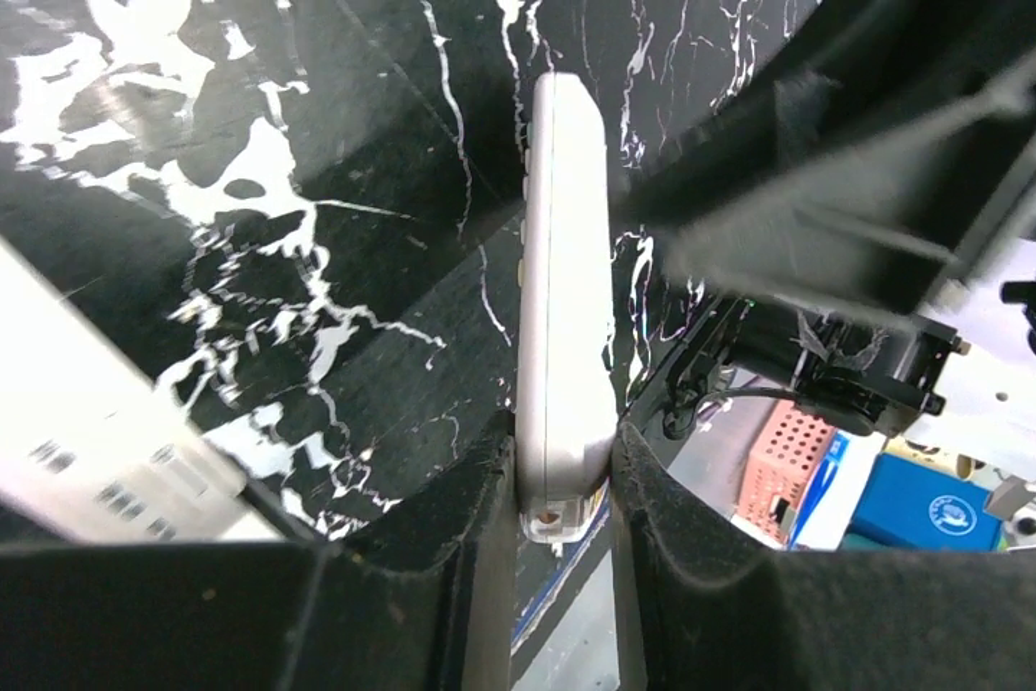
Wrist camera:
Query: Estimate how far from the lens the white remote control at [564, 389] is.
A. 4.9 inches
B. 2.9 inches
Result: A.
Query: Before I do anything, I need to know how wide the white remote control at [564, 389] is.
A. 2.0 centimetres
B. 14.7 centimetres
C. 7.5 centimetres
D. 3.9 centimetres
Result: A.
